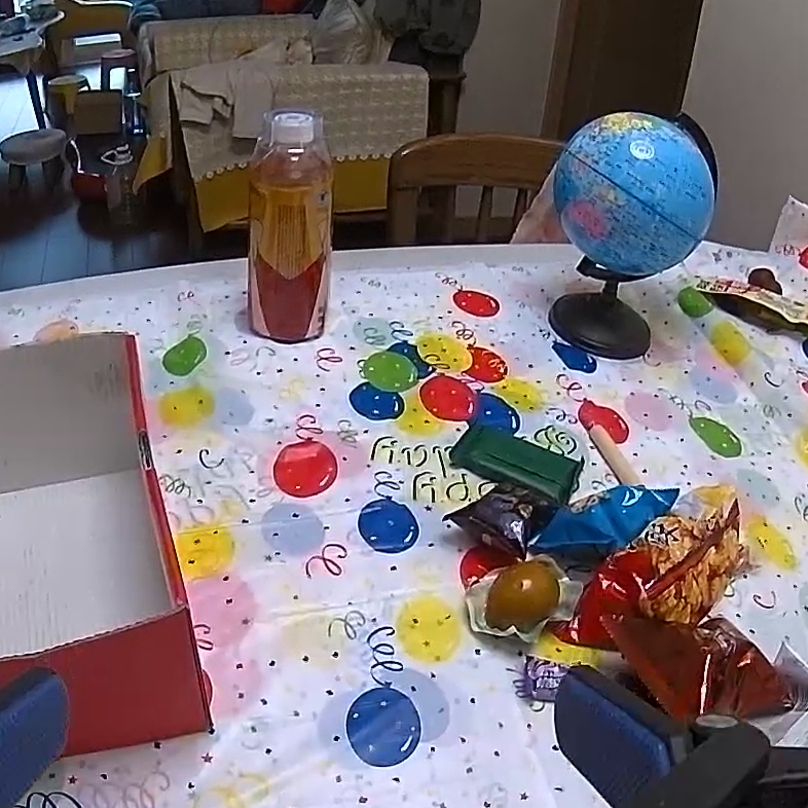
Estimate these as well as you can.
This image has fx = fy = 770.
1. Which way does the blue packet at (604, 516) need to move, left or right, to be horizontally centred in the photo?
left
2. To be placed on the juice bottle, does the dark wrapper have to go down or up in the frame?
up
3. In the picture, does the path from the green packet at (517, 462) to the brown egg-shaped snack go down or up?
down
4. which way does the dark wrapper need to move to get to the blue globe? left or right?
right
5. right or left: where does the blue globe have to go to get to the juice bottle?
left
